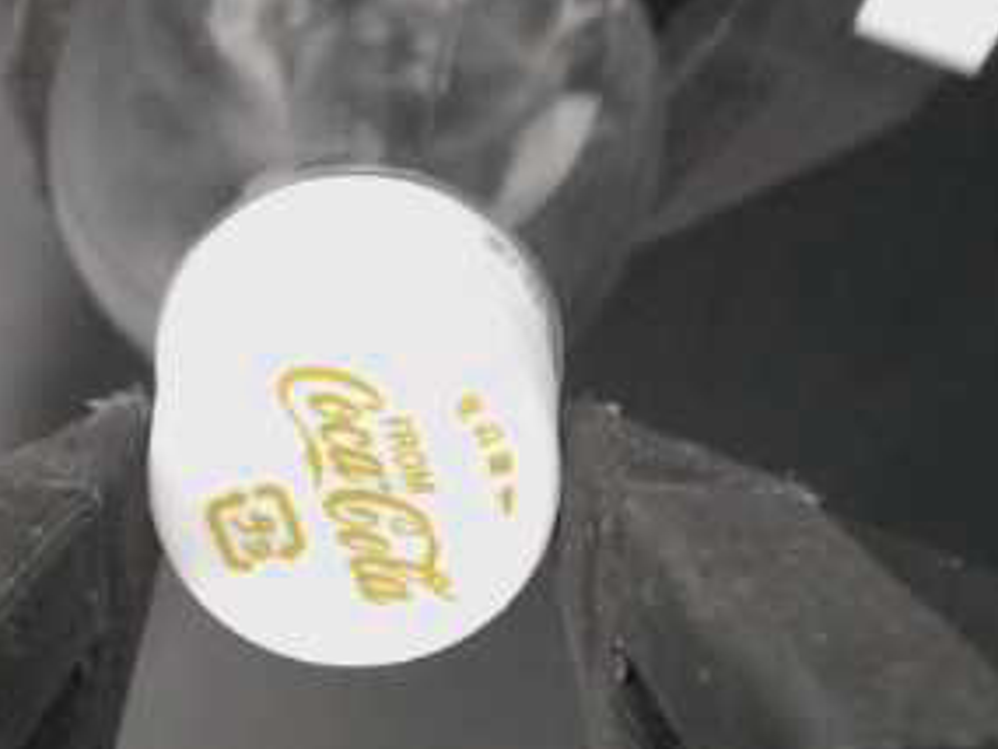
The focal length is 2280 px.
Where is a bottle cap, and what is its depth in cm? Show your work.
Position in the image: (351, 418)
Edges: (355, 166), (355, 666)
Size in the image = 666 - 166 = 500 px
Real size ≈ 3.9 cm
Distance from the camera = focal length · real size / size in the image = 2280 · 3.9 / 500 = 17.8 cm
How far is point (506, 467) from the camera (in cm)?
16.4
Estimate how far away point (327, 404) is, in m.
0.162
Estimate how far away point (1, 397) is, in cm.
38.0
